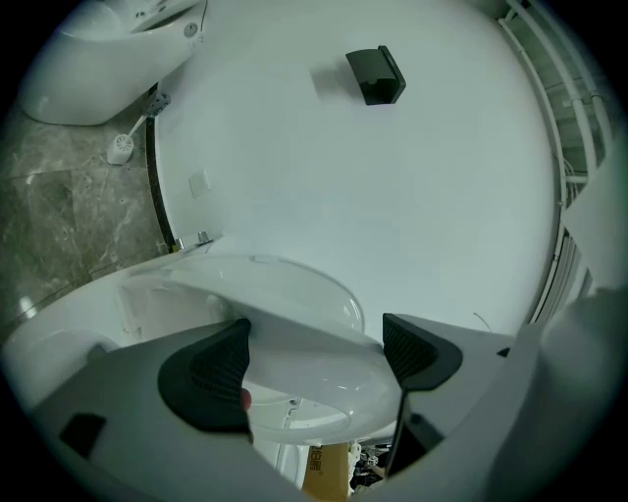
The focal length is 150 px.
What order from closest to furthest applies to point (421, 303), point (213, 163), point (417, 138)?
1. point (417, 138)
2. point (213, 163)
3. point (421, 303)

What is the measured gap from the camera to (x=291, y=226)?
47.9 centimetres

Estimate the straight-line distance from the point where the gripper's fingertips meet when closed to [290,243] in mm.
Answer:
402

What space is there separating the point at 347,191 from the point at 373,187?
0.081 m

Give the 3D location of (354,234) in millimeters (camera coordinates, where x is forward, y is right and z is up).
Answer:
(469, 126, 47)

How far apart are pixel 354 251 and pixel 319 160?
310 mm

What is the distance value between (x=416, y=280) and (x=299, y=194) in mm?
526

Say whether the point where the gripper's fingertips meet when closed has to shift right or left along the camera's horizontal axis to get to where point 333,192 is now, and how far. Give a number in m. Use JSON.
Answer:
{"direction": "right", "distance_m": 0.045}

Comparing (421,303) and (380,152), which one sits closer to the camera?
(380,152)

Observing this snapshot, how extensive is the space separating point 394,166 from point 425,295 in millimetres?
507

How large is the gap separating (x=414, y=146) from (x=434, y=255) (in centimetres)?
38.3

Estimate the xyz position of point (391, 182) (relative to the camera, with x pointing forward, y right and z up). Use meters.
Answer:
(0.410, 0.233, 0.207)

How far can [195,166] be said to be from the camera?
0.436 metres

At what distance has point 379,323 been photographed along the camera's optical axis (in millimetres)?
570

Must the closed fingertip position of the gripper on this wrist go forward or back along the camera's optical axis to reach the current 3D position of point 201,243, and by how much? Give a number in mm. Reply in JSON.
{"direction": "forward", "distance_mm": 118}

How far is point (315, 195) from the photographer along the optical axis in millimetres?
443

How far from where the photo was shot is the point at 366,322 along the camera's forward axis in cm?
57.3

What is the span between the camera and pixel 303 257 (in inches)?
19.91

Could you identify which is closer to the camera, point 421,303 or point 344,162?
point 344,162

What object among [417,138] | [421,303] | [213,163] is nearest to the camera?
[417,138]

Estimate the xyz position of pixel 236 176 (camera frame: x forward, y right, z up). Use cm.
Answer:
(44.2, -26.7, 24.6)

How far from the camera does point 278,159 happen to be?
1.369ft

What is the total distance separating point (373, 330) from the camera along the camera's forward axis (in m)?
0.586

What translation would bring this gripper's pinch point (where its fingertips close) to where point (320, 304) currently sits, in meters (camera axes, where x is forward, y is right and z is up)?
(0.045, -0.003, -0.006)

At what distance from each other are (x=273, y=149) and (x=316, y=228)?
292 mm

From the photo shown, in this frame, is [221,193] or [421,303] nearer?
[221,193]

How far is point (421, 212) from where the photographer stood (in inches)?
16.76
